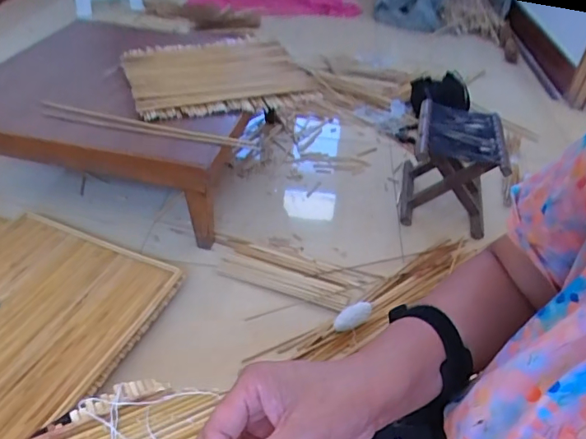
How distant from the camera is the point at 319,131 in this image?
1.500 m

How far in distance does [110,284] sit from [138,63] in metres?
0.516

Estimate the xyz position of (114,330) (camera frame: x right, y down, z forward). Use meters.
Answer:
(-0.307, 0.191, 0.838)

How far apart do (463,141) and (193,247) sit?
678mm

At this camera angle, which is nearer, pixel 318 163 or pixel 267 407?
pixel 267 407

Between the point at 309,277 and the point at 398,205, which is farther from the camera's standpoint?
the point at 398,205

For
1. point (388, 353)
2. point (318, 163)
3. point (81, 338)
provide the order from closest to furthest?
point (388, 353) → point (81, 338) → point (318, 163)

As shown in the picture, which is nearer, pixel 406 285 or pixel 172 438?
pixel 172 438

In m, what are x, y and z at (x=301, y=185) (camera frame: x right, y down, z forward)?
(0.023, -0.090, 1.278)

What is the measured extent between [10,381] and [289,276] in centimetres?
51.5

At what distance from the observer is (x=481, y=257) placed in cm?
42.7

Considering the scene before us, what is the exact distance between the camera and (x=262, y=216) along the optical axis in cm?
115.3

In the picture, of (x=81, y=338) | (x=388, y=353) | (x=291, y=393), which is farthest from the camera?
(x=81, y=338)

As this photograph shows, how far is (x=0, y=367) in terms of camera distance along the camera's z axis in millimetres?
780

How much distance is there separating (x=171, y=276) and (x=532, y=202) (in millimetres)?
730

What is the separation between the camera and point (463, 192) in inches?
47.08

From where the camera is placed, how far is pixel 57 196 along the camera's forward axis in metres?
1.099

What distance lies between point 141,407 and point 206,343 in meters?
0.524

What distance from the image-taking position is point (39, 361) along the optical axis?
31.01 inches

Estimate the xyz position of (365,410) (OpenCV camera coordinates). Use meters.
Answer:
(0.043, 0.114, 0.290)

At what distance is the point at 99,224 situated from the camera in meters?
1.063

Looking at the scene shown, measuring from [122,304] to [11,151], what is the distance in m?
0.387

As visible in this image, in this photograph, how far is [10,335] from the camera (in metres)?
0.824
